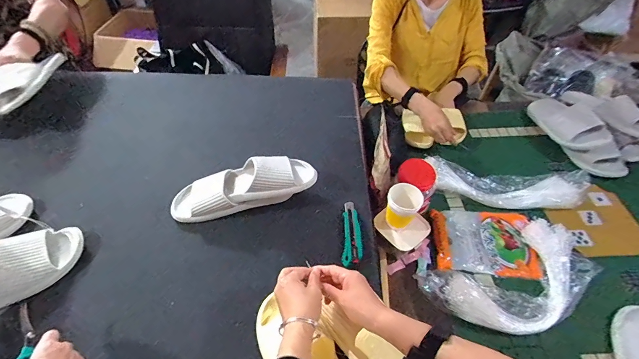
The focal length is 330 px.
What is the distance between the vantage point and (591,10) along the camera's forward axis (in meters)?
2.022

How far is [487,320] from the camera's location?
65.1 cm

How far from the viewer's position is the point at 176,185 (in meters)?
0.800

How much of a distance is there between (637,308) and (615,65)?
3.359 feet

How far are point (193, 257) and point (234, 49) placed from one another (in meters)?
1.078

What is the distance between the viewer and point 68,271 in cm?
62.4

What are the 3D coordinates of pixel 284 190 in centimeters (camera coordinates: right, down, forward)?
(-7.4, 2.3, 70.5)

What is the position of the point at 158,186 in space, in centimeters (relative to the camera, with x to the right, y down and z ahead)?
(-40.0, 1.7, 82.4)

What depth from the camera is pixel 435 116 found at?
95.2cm

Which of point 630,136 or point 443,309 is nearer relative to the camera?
point 443,309

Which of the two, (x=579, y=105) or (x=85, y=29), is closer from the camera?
(x=579, y=105)

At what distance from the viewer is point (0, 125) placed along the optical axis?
3.016 feet

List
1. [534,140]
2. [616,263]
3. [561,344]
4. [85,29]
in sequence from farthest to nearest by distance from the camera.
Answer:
[85,29] → [534,140] → [616,263] → [561,344]

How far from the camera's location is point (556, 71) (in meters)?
1.382

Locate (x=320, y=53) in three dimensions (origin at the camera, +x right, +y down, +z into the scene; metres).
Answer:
(0.004, -0.788, 2.076)

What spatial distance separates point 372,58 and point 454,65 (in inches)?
12.42

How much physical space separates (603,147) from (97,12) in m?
2.650

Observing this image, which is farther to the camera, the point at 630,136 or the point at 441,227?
the point at 630,136

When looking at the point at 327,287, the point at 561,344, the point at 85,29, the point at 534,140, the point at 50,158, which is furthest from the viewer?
the point at 85,29

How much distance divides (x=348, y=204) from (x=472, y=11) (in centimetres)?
79.4

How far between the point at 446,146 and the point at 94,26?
7.317 ft

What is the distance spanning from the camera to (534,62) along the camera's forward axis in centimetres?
135.0

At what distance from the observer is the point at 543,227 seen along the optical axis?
30.68 inches
